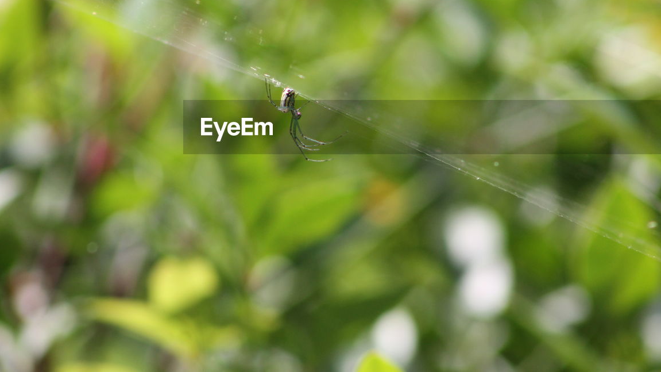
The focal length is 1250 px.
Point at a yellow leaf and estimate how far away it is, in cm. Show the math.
Pixel: (180, 283)
Edges: (149, 292), (216, 273)
Apparent size = √((216 - 149)² + (292 - 273)²) = 70 px
Real size ≈ 2.8 cm
Distance from the camera = focal length × real size / apparent size = 1250 × 2.8 / 70 = 50.0 cm
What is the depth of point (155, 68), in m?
0.559
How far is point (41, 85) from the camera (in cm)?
55.9
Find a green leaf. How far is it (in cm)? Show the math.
Pixel: (162, 326)
Edges: (88, 306), (238, 344)
Apparent size = √((238 - 88)² + (344 - 306)²) = 155 px
Real size ≈ 6.1 cm
Distance from the camera = focal length × real size / apparent size = 1250 × 6.1 / 155 = 49.2 cm
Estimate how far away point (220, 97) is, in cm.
50.0
